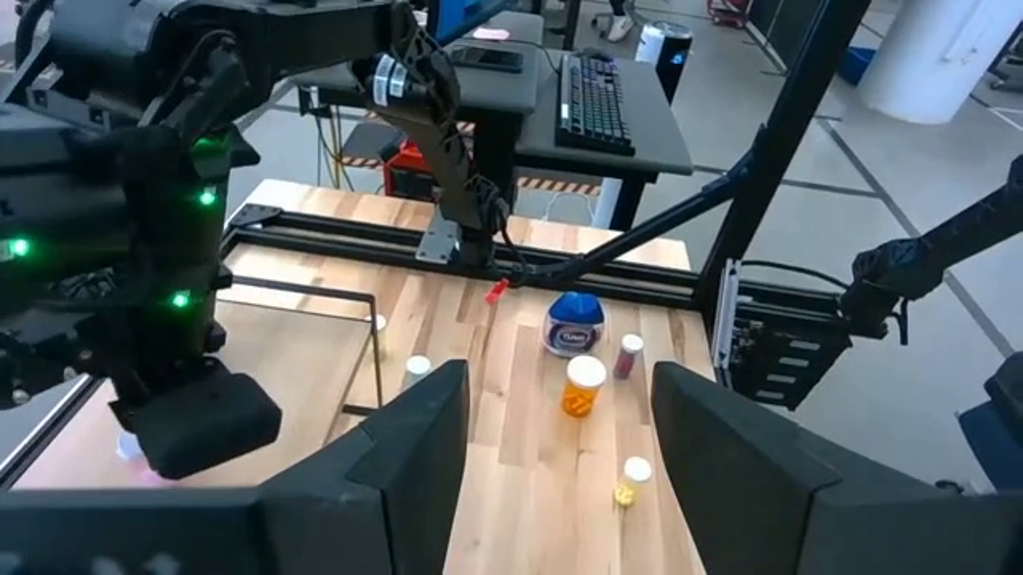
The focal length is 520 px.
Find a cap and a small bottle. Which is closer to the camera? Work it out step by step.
Cap: at (587, 372), depth ≈ 59.7 cm
Small bottle: at (636, 471), depth ≈ 54.0 cm
Depths: 54.0 < 59.7
Closer: small bottle
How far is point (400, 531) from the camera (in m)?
0.06
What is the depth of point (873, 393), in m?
1.74
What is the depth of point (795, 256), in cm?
228.2
